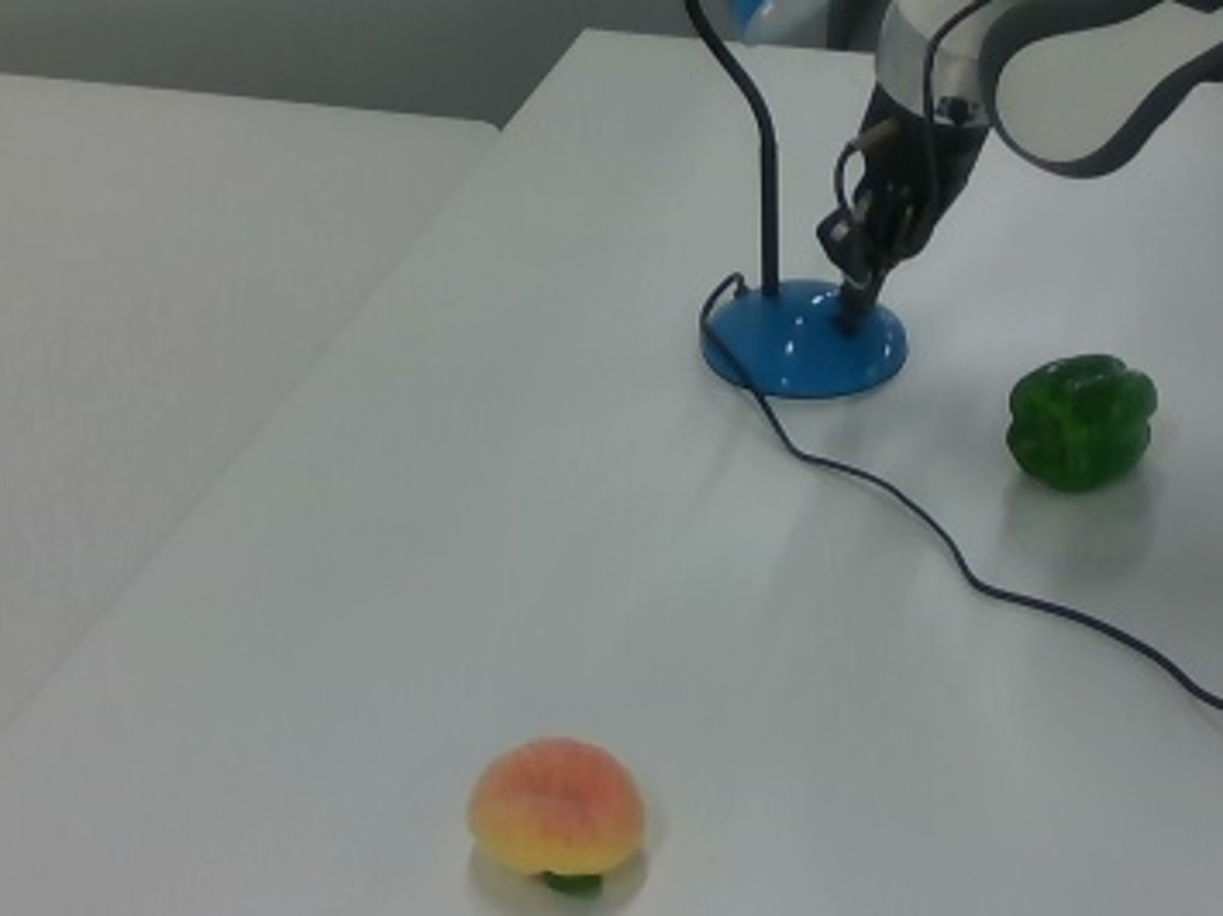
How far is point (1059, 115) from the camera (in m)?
1.069
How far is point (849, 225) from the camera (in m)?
1.283
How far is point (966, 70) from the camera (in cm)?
118.8
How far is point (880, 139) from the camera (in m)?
1.254
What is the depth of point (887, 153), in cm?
125.4
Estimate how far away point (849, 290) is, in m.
1.362
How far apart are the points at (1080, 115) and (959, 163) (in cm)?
19.0
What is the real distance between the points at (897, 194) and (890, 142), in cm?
4.3
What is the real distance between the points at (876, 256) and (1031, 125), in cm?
25.3
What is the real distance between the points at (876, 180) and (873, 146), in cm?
2.1
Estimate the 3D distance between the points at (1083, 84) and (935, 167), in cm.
19.8
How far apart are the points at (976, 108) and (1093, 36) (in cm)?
16.6
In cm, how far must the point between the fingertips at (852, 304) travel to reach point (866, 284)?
2.9
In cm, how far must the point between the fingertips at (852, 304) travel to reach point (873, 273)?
4.8
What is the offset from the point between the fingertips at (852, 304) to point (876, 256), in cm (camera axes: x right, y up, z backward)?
0.8, 2.3, 5.7
